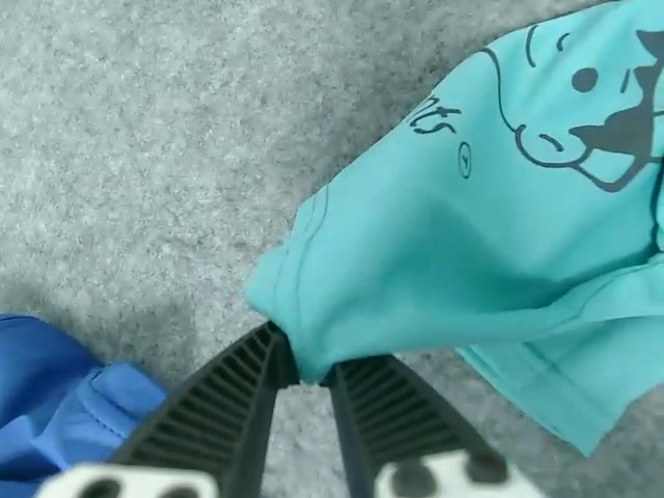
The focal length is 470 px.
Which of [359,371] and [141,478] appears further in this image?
[359,371]

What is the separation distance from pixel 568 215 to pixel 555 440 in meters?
0.098

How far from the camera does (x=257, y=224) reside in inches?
9.33

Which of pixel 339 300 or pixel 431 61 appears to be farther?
pixel 431 61

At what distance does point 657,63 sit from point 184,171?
0.213m

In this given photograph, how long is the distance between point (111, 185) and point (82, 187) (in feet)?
0.063

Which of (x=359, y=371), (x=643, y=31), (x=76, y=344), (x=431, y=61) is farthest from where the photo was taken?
(x=76, y=344)

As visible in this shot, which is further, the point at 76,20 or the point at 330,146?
the point at 76,20

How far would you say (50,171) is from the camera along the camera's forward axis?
10.59 inches

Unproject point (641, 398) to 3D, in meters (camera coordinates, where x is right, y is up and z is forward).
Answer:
(0.129, -0.062, 0.194)

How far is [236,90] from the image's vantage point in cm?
24.1

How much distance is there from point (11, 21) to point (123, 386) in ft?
0.767

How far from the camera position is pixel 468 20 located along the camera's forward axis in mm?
213

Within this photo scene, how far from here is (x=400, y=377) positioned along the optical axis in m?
0.104

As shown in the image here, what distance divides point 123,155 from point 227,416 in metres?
0.207

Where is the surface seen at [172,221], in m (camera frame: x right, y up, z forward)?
(-0.083, 0.015, 0.249)

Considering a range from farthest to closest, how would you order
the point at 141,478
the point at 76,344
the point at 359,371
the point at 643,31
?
1. the point at 76,344
2. the point at 643,31
3. the point at 359,371
4. the point at 141,478

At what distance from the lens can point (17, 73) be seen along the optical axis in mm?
276

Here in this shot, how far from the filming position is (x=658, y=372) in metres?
0.169

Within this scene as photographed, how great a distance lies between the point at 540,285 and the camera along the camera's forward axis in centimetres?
17.7

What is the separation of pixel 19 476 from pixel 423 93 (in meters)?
0.247

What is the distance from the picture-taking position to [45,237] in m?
0.269

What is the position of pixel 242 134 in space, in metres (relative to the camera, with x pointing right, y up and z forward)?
(-0.045, 0.059, 0.240)
